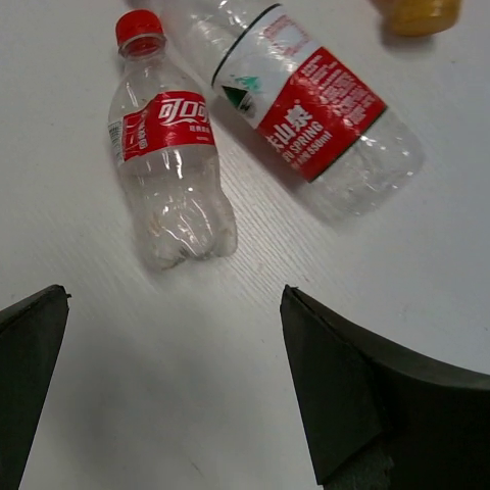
further back: the label at (304,101) or the orange bottle at (412,17) ... The orange bottle
the label at (304,101) maximum length ... 8.9 cm
